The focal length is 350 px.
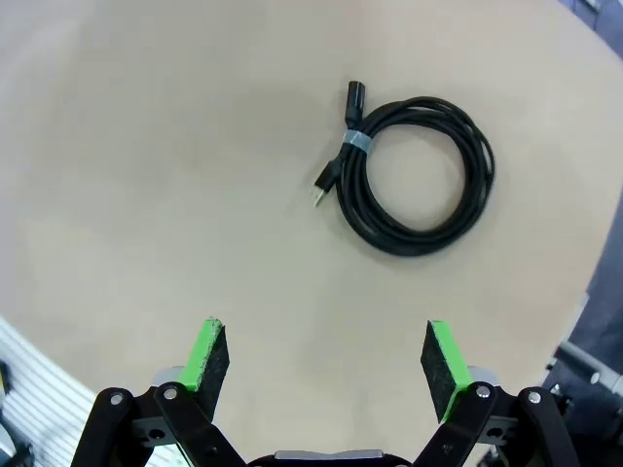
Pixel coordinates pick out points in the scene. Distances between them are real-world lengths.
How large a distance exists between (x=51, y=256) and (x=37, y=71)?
201mm

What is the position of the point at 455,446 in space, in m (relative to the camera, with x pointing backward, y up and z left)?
(-0.070, -0.049, -0.035)

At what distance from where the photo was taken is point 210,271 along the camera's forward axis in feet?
0.91

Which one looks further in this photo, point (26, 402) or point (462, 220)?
point (26, 402)

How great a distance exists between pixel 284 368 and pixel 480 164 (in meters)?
0.23

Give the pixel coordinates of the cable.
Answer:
(348, 181)

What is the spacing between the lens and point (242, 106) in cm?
26.5

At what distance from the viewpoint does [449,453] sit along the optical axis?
6.8cm

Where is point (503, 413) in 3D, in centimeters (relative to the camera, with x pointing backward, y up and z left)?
(-8.4, -5.1, -5.7)

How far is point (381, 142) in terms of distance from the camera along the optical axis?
26.7 centimetres

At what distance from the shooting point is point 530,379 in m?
0.29

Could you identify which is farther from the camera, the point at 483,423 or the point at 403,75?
the point at 403,75

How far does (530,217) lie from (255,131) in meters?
0.25

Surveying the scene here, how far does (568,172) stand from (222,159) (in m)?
0.31

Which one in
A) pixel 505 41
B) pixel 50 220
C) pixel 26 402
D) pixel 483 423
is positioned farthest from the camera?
pixel 26 402

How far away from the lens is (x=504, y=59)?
257 mm

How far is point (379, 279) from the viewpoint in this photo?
0.908 feet

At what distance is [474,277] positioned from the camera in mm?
276
